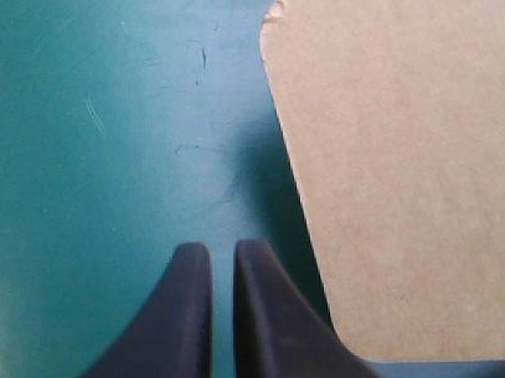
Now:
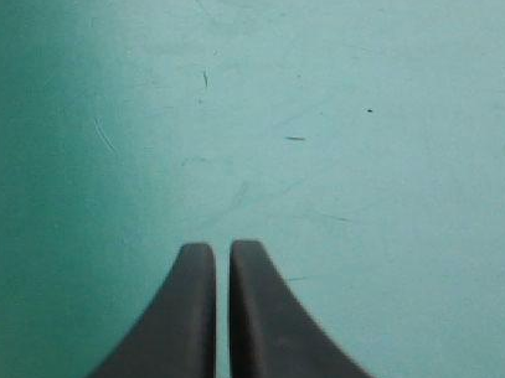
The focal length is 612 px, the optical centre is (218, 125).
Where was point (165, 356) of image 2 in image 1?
on the gripper
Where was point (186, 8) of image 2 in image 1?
out of view
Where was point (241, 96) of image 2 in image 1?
[240, 78]
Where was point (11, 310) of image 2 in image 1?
[1, 295]
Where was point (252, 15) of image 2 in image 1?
out of view
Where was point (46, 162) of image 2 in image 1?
[35, 143]
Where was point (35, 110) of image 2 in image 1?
[24, 85]
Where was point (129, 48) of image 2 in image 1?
[124, 18]
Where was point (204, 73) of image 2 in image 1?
[202, 51]
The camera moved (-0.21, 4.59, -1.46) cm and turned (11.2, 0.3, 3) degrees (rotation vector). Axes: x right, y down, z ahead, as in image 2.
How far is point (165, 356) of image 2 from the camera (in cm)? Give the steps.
In image 1: it moves with the camera, so can't triangulate
Depth ≈ 7.8 cm
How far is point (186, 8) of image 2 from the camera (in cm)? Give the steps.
In image 1: out of view, so can't triangulate
Depth ≈ 30.6 cm
